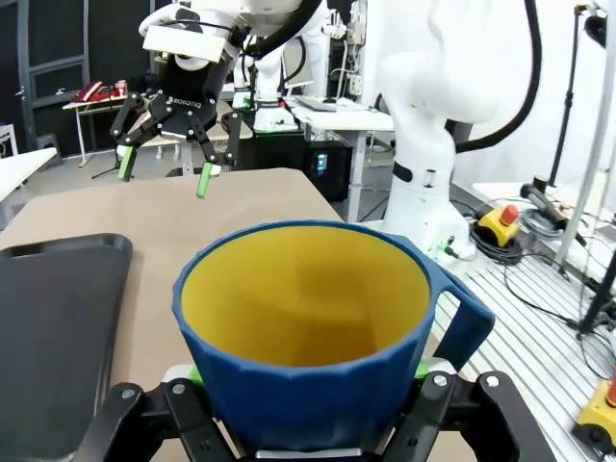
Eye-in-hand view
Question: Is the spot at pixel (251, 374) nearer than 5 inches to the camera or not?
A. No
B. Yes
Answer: B.

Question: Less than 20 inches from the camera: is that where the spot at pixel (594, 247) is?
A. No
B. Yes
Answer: A.

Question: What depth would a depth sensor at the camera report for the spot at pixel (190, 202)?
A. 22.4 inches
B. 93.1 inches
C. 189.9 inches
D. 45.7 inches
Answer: A.

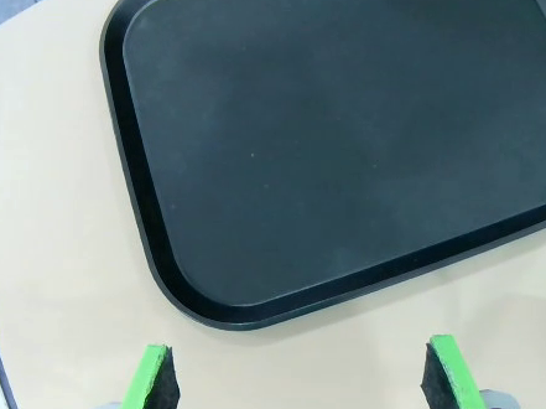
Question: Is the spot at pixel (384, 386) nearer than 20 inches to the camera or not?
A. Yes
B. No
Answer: A.

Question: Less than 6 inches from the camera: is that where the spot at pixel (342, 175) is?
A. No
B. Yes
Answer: A.

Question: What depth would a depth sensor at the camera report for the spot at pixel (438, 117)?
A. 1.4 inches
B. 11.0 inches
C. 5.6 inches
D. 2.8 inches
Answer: B.

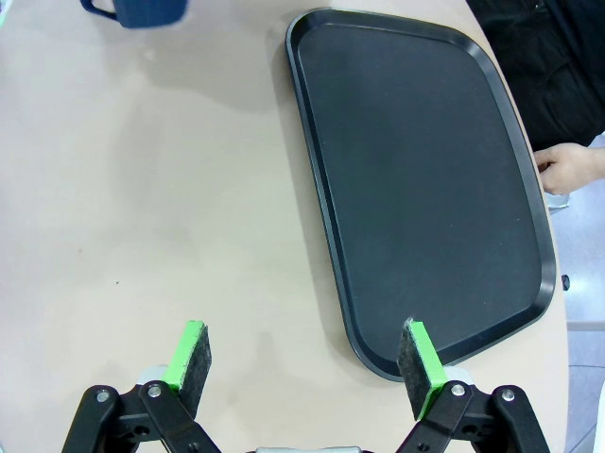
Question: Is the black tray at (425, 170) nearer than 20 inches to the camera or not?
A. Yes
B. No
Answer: A.

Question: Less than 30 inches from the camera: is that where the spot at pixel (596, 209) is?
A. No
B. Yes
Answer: A.

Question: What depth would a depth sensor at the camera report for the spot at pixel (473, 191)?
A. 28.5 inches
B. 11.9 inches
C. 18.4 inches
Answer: B.

